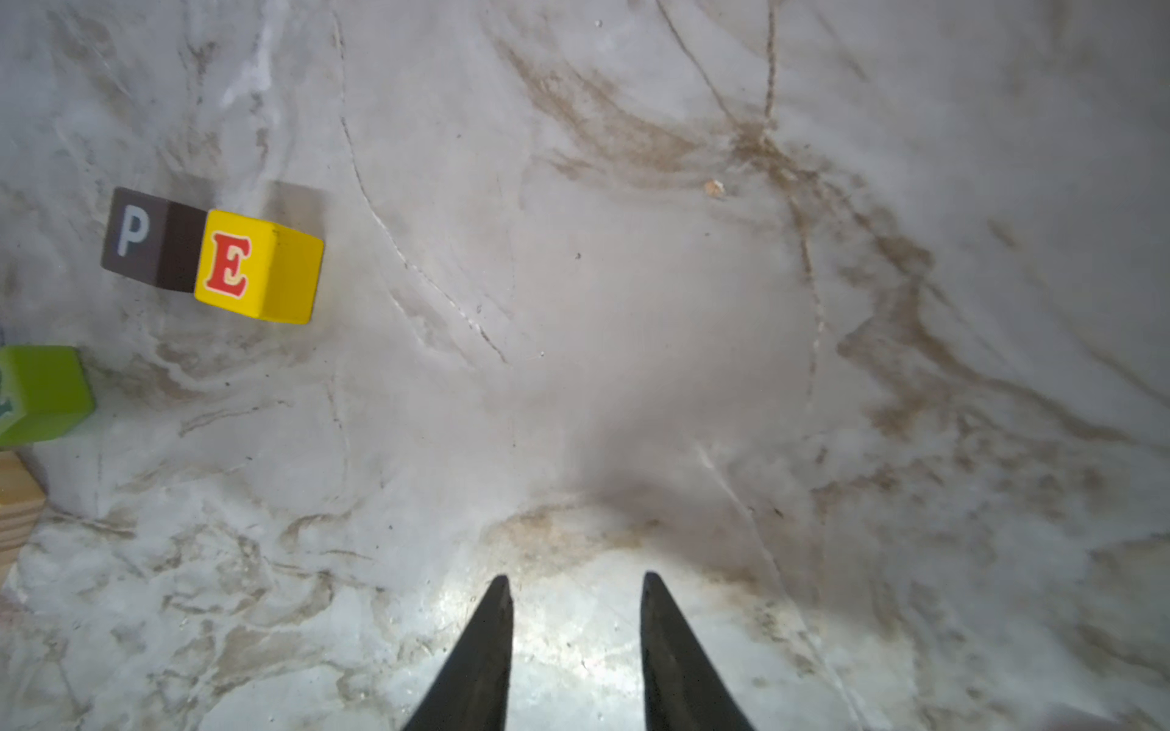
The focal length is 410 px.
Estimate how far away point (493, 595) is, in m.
0.086
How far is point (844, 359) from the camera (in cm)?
10.5
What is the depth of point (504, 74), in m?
0.128
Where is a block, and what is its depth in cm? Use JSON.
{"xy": [152, 226], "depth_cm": 14.5}
